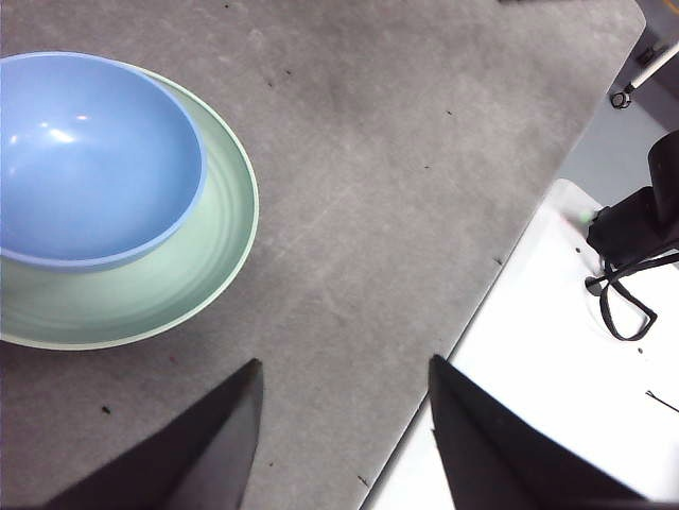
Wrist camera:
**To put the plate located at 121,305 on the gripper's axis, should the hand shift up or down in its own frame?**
down

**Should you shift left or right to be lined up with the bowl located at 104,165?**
left

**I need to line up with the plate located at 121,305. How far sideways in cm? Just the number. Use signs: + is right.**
-12.4

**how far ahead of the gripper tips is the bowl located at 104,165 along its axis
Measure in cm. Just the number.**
17.9

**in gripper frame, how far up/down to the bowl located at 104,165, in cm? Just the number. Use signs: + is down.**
-2.1

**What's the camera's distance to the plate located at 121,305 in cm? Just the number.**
26.4

